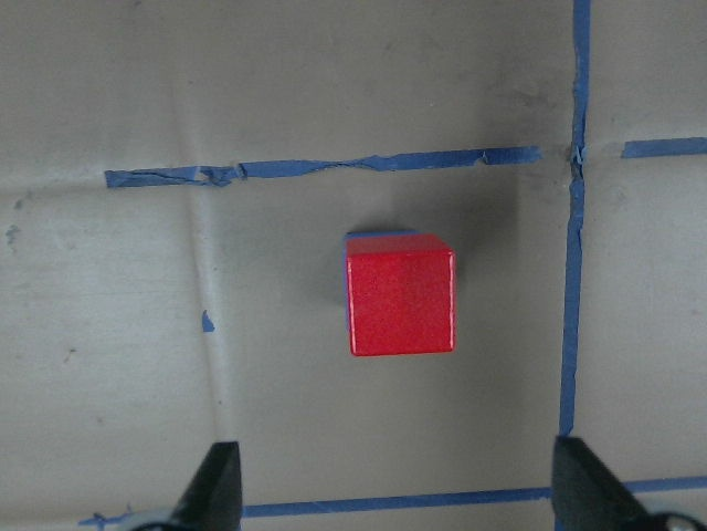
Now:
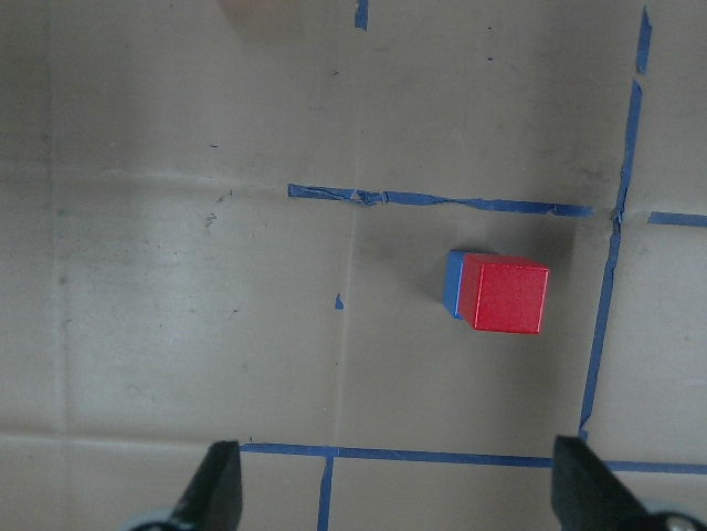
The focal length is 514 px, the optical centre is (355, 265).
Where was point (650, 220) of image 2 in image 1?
[624, 154]
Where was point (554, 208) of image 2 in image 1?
[482, 155]
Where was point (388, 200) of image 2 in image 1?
[246, 175]
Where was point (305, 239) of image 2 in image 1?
[143, 244]
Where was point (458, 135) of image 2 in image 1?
[330, 68]
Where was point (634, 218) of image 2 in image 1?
[601, 154]
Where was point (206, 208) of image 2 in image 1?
[2, 219]
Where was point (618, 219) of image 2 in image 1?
[577, 159]
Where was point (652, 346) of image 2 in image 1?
[647, 328]
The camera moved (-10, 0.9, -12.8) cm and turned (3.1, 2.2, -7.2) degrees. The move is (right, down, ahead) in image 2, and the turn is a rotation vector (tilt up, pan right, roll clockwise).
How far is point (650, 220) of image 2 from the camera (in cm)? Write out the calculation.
In image 1: (624, 154)
Lens distortion: small
Corrected for the turn = (624, 154) rotated by (-3.1, -2.2, 7.2) degrees = (607, 217)
Parallax in x = 607 - 650 = -43 px
Pixels from centre = 607 - 355 = 252 px
Depth = (focal length * move right - pixels from centre * move ahead) / parallax = (514 * (-10) - 252 * (-12.8)) / (-43) = (-5140 - (-3225.6)) / (-43) = -1914.4 / (-43) = 44.5 cm
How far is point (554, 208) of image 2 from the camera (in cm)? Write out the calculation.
In image 1: (482, 155)
Lens distortion: small
Corrected for the turn = (482, 155) rotated by (-3.1, -2.2, 7.2) degrees = (471, 200)
Parallax in x = 471 - 554 = -83 px
Pixels from centre = 471 - 355 = 116 px
Depth = (focal length * move right - pixels from centre * move ahead) / parallax = (514 * (-10) - 116 * (-12.8)) / (-83) = (-5140 - (-1484.8)) / (-83) = -3655.2 / (-83) = 44.0 cm
